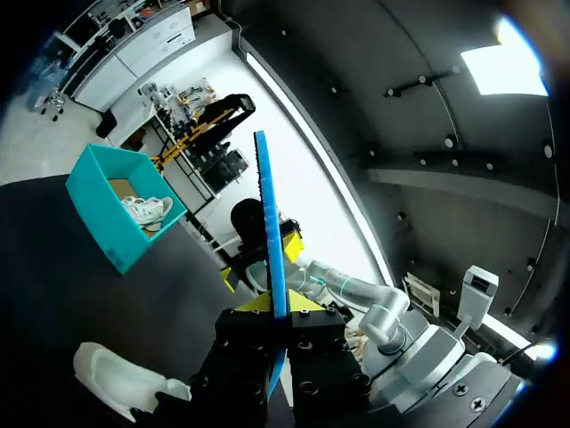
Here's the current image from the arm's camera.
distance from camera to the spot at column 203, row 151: 234.1 centimetres.
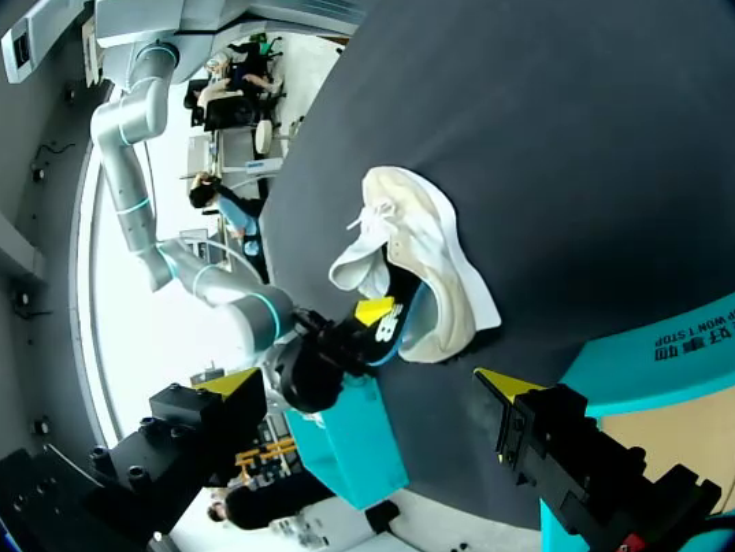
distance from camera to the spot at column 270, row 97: 306.2 centimetres.
